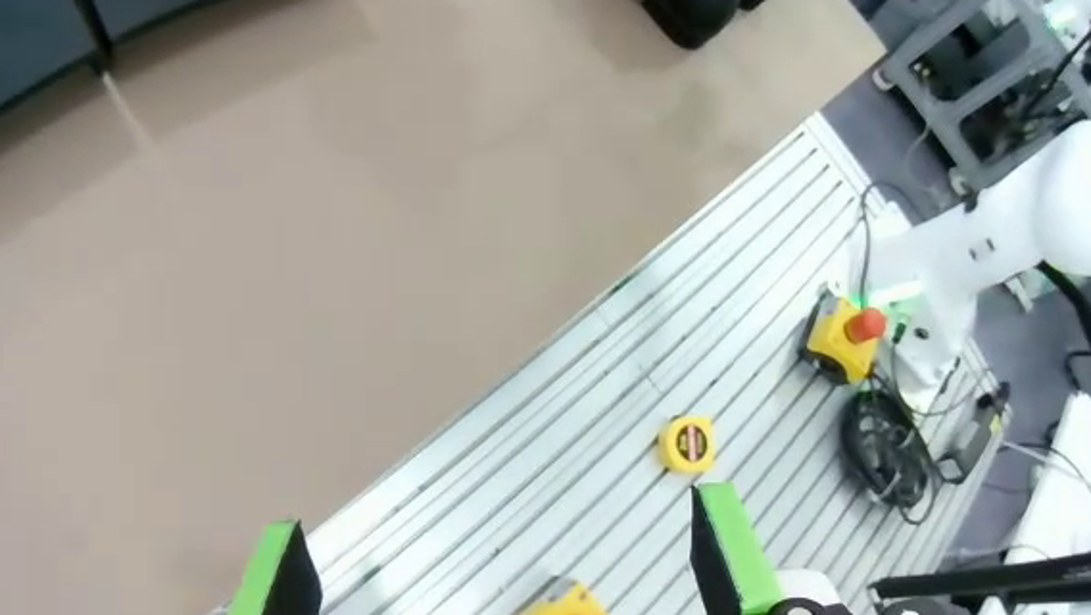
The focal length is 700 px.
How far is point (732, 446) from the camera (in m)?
0.744
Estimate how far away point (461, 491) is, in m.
0.637
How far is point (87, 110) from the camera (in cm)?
47.7
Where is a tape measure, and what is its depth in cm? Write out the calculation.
Location: (686, 442)
Edge pixels: (686, 418), (686, 473)
Span in pixels = 473 - 418 = 55 px
True span ≈ 5.8 cm
Depth = focal length * true span / span in pixels = 700 * 5.8 / 55 = 73.8 cm
